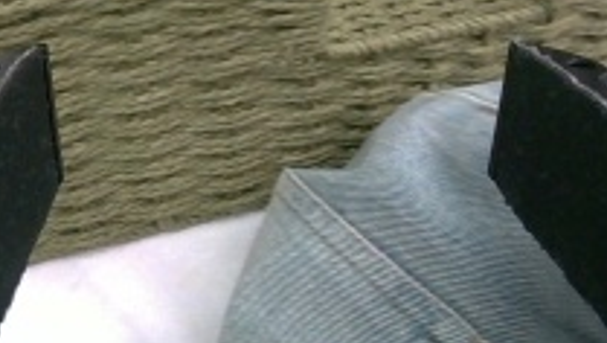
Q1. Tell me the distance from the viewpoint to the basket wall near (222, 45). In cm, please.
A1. around 19.4cm

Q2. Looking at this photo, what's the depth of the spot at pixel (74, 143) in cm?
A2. around 19.9cm

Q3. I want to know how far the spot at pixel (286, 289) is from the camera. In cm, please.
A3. around 17.7cm

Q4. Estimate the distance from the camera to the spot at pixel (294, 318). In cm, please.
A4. around 17.2cm

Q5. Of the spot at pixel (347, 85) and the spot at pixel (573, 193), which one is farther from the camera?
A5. the spot at pixel (347, 85)

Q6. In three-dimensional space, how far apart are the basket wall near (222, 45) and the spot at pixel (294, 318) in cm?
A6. around 8.4cm

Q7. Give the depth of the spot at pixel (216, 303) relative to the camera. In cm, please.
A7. around 22.5cm

